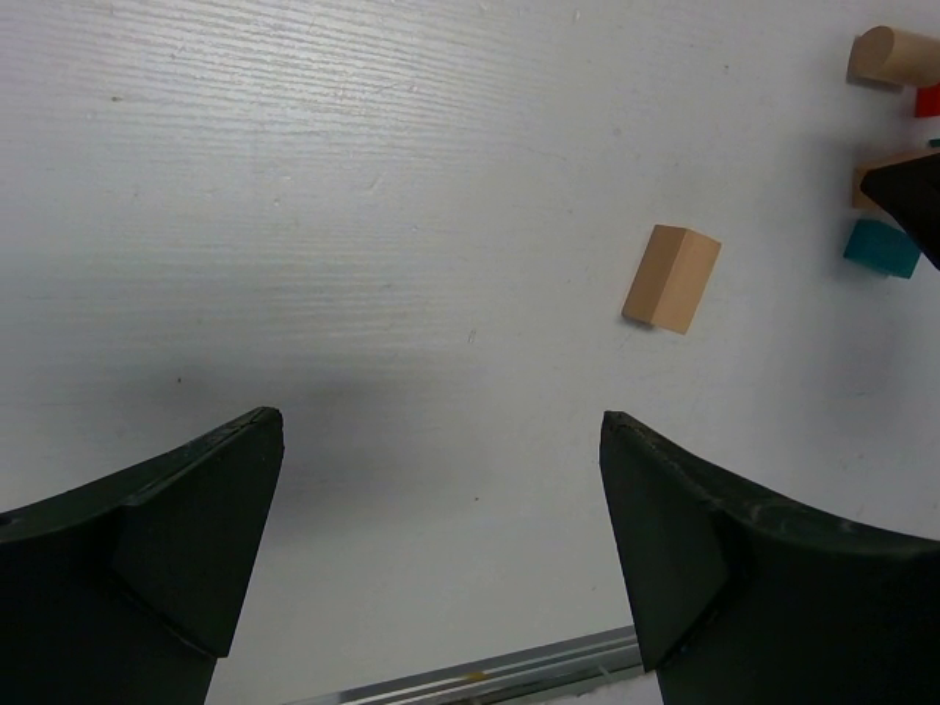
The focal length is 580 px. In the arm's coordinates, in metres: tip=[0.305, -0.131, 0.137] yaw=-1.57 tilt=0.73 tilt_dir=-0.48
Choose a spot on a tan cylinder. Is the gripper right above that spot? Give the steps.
Tan cylinder: pixel (889, 55)
Spot straight below the gripper: (344, 330)
Error right in the picture ≈ 0.282 m
Error up in the picture ≈ 0.132 m
Picture right, in the arm's axes = (cos(yaw), sin(yaw)) = (cos(-1.57), sin(-1.57)) = (0.001, -1.000)
Picture up, in the arm's axes = (-sin(yaw), cos(yaw)) = (1.000, 0.001)
Move = error right * picture right + error up * picture up = 0.282 * (0.001, -1.000) + 0.132 * (1.000, 0.001) = (0.132, -0.282) m
Goal = tip + move = (0.305, -0.131) + (0.132, -0.282) = (0.437, -0.413) m
Distance to move = sqrt(0.132^2 + (-0.282)^2) = 0.311 m
Lined up (within 0.02 m)? 0.311 >= 0.02, so no
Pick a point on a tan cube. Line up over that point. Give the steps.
Tan cube: pixel (680, 257)
Spot straight below the gripper: (344, 330)
Error right in the picture ≈ 0.161 m
Error up in the picture ≈ 0.030 m
Picture right, in the arm's axes = (cos(yaw), sin(yaw)) = (cos(-1.57), sin(-1.57)) = (0.001, -1.000)
Picture up, in the arm's axes = (-sin(yaw), cos(yaw)) = (1.000, 0.001)
Move = error right * picture right + error up * picture up = 0.161 * (0.001, -1.000) + 0.030 * (1.000, 0.001) = (0.030, -0.161) m
Goal = tip + move = (0.305, -0.131) + (0.030, -0.161) = (0.335, -0.292) m
Distance to move = sqrt(0.030^2 + (-0.161)^2) = 0.164 m
Lined up to begin with (within 0.02 m)? 0.164 >= 0.02, so no
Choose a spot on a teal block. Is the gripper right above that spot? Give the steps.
Teal block: pixel (879, 246)
Spot straight below the gripper: (344, 330)
Error right in the picture ≈ 0.322 m
Error up in the picture ≈ 0.033 m
Picture right, in the arm's axes = (cos(yaw), sin(yaw)) = (cos(-1.57), sin(-1.57)) = (0.001, -1.000)
Picture up, in the arm's axes = (-sin(yaw), cos(yaw)) = (1.000, 0.001)
Move = error right * picture right + error up * picture up = 0.322 * (0.001, -1.000) + 0.033 * (1.000, 0.001) = (0.033, -0.322) m
Goal = tip + move = (0.305, -0.131) + (0.033, -0.322) = (0.338, -0.453) m
Distance to move = sqrt(0.033^2 + (-0.322)^2) = 0.324 m
Lined up (within 0.02 m)? 0.324 >= 0.02, so no
